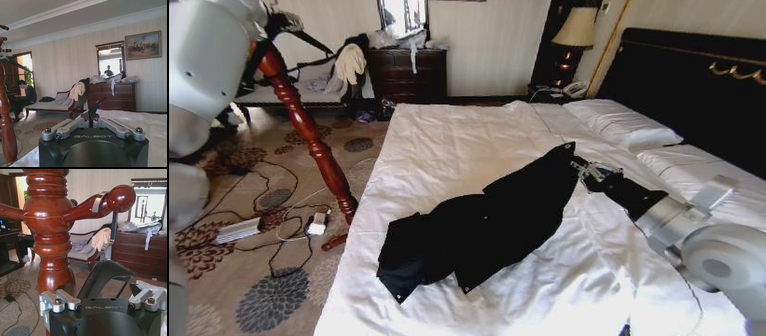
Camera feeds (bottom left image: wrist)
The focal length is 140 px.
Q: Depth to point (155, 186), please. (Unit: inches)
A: The camera is 103.6 in from point (155, 186).
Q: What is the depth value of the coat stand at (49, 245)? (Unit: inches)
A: The depth is 10.0 in.
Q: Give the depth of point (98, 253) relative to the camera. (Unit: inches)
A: The depth is 108.6 in.
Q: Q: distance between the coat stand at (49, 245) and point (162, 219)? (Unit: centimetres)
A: I get 309.6 cm.
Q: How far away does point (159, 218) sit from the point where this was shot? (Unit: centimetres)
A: It's roughly 277.3 cm from the lens.
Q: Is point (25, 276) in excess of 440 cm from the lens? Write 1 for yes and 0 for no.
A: 0
